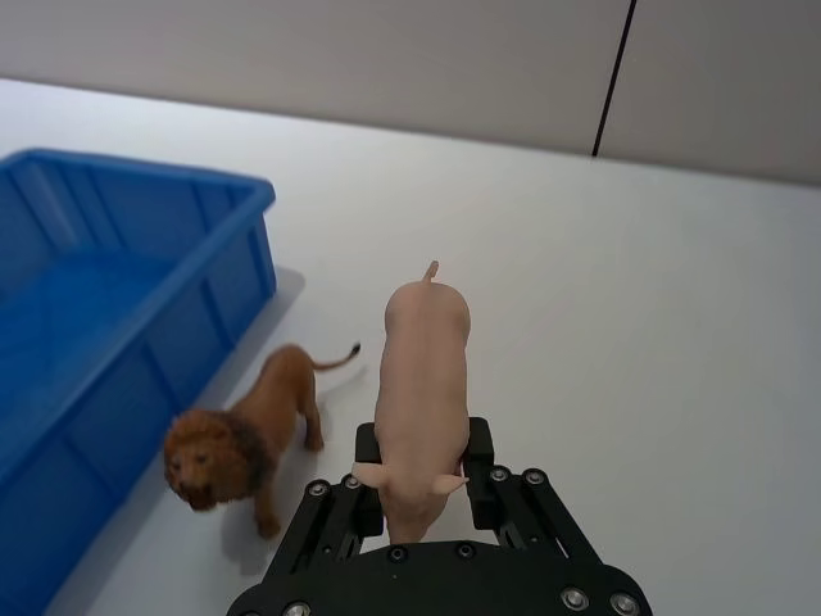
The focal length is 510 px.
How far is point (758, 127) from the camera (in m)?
0.400
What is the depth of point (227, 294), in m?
0.269
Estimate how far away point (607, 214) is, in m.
0.383
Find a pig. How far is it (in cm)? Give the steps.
Position in the image: (423, 366)
Edges: (379, 395), (467, 412)
Size in pixels = √((467 − 379)² + (412 − 395)²) = 90 px
Real size ≈ 2.9 cm
Distance from the camera = focal length × real size / size in pixels = 510 × 2.9 / 90 = 16.4 cm
